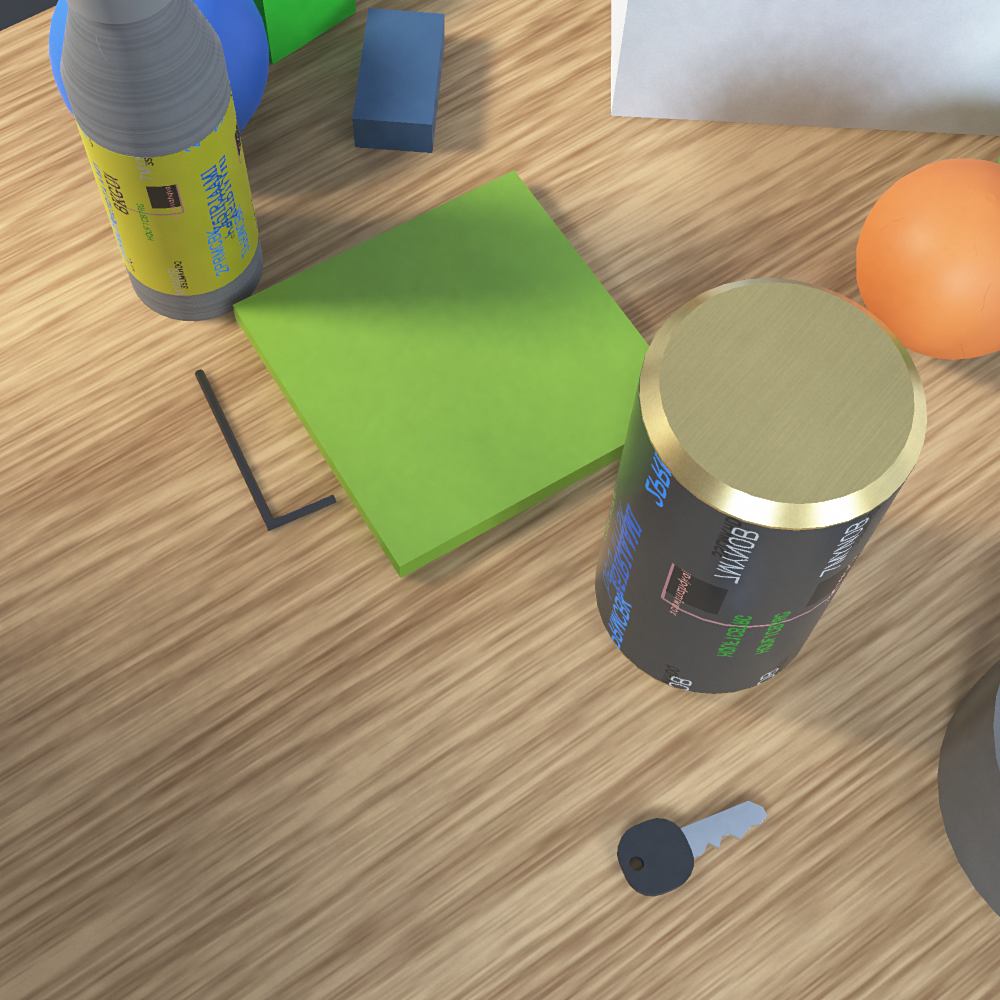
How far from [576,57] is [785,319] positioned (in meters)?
0.23

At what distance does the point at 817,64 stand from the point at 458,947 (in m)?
0.31

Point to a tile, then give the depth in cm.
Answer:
(453, 368), 46.4 cm

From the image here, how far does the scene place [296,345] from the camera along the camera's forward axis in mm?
466

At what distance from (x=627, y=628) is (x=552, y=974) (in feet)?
0.31

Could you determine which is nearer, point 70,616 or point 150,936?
point 150,936

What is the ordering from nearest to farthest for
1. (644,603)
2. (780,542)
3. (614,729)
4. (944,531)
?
(780,542), (644,603), (614,729), (944,531)

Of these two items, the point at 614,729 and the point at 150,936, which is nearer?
the point at 150,936

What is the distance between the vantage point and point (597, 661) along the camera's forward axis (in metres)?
0.43

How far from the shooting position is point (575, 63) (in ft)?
1.75

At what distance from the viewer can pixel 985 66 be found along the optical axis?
49.2 centimetres

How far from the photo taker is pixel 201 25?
0.39 meters

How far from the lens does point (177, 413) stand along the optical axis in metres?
0.46

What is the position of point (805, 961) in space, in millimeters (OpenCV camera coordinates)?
(82, 124, 396)

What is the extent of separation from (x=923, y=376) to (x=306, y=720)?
227mm

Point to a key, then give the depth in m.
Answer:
(678,846), 0.405 m

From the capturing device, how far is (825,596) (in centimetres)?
37.5

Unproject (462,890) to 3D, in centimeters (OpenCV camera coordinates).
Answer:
(-1.0, 10.7, 40.1)

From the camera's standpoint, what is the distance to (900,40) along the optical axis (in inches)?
18.99
